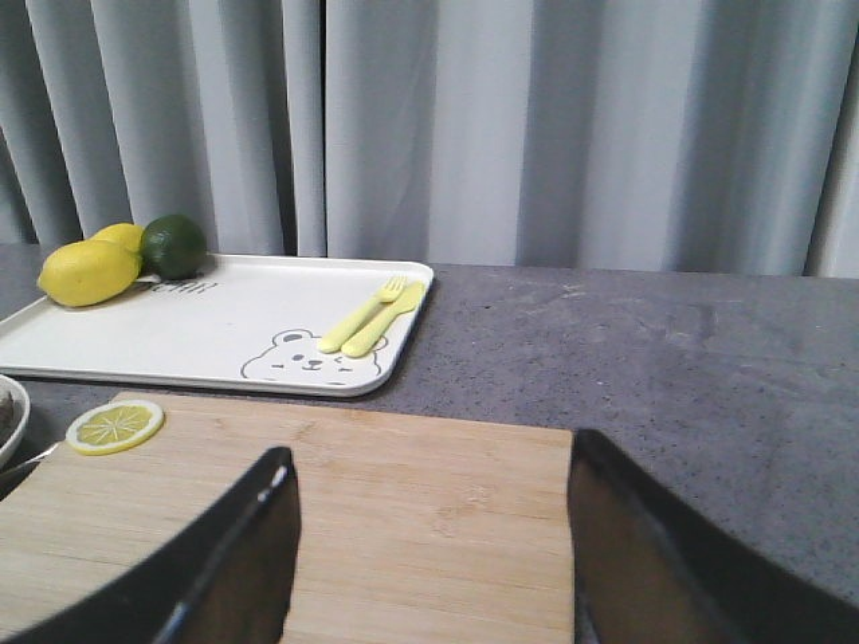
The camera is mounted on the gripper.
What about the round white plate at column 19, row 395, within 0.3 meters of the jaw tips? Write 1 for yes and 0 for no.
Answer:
0
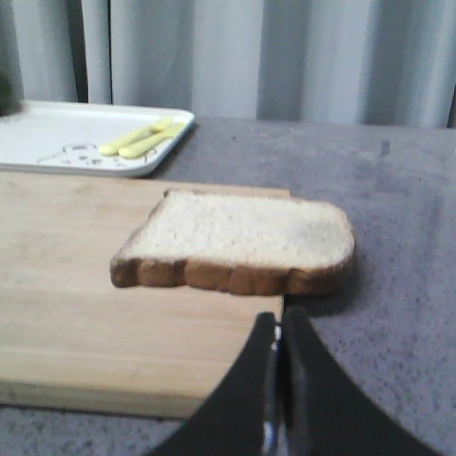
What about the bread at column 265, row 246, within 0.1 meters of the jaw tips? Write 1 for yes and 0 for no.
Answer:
0
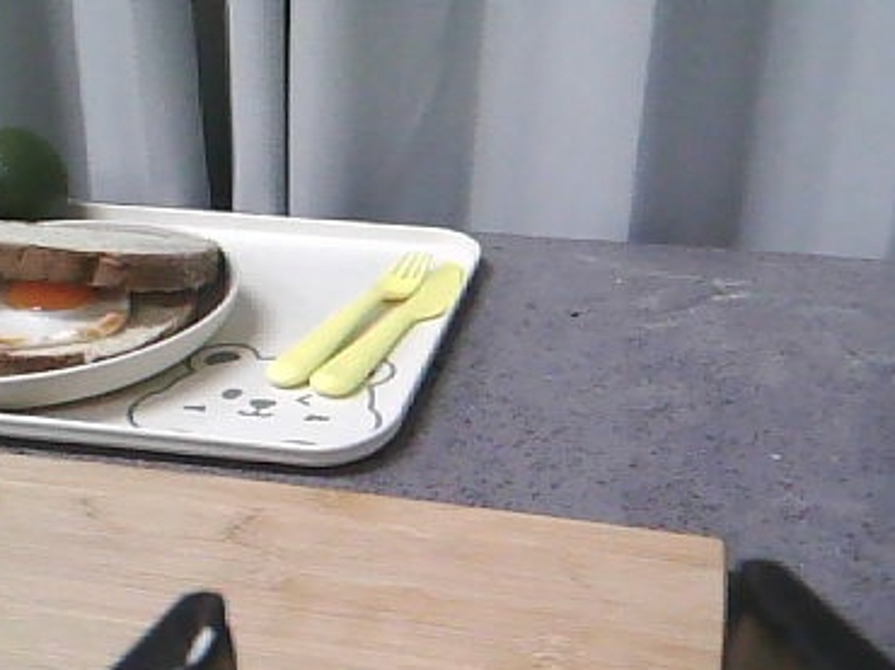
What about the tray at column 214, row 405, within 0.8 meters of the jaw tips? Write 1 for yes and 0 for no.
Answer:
1
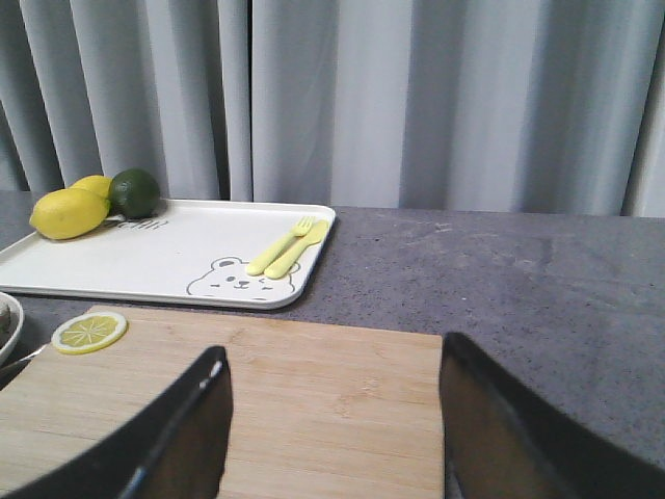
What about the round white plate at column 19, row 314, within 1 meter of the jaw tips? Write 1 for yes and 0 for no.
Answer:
1
